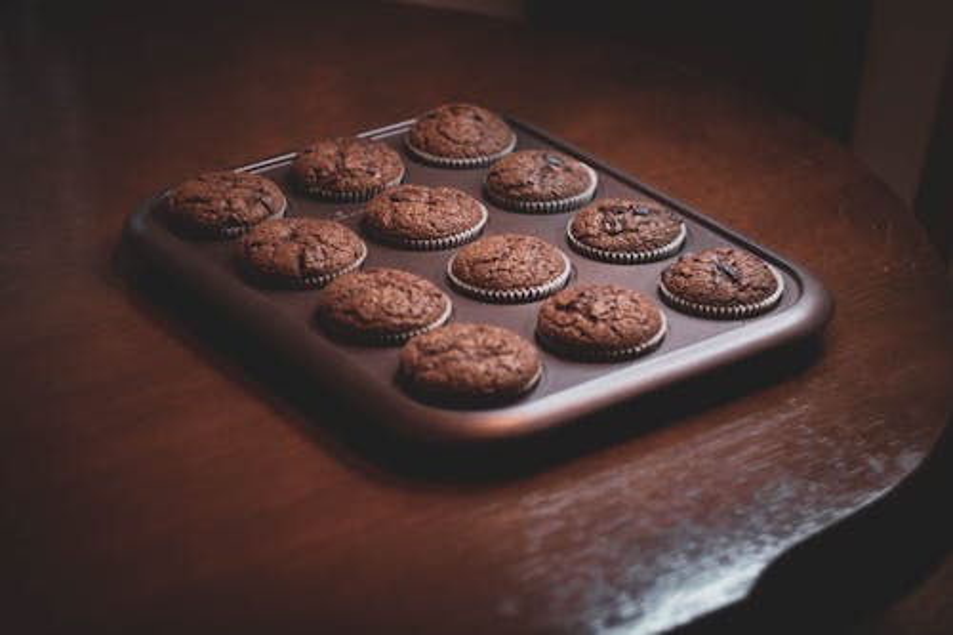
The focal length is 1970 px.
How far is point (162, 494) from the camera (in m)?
0.974
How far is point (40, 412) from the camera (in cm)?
103.6
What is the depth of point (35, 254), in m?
1.192
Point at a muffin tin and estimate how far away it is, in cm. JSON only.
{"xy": [559, 376], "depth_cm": 101.8}
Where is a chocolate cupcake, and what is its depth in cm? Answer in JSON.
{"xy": [469, 365], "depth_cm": 99.8}
